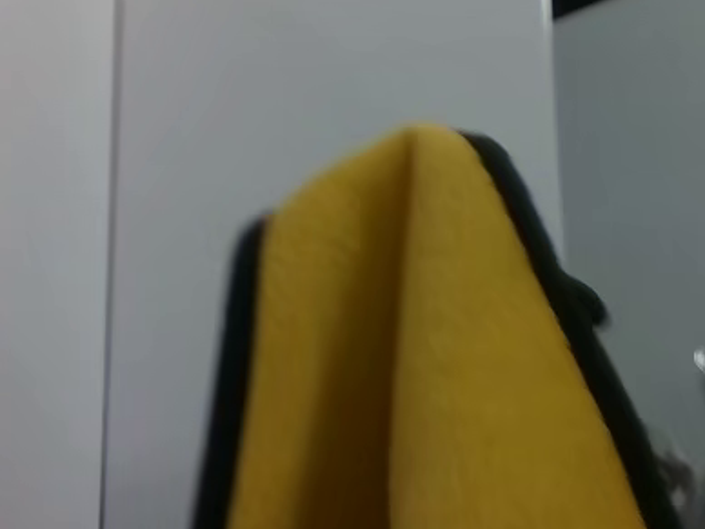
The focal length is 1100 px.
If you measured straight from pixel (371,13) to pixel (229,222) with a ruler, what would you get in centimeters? About 21.8 cm
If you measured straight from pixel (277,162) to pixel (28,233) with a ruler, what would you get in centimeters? About 20.9 cm
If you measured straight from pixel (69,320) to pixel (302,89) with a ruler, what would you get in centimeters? About 27.1 cm
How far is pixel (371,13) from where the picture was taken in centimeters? About 94.9 cm
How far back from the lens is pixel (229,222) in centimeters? About 90.0 cm
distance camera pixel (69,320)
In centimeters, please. About 84.7 cm
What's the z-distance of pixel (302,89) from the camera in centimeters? About 93.3 cm
